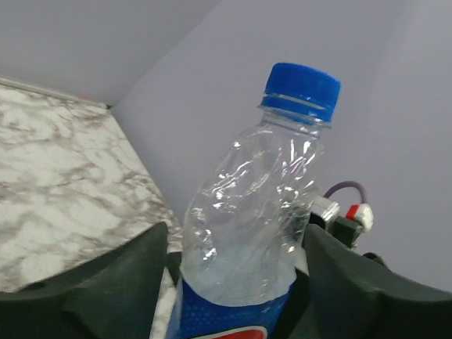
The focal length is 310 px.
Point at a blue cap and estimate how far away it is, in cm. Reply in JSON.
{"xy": [299, 89], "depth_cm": 13.4}
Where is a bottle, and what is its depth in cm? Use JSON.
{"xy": [245, 218], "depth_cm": 13.9}
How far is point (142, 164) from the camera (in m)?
0.83
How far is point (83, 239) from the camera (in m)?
0.53
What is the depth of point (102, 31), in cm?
64.5
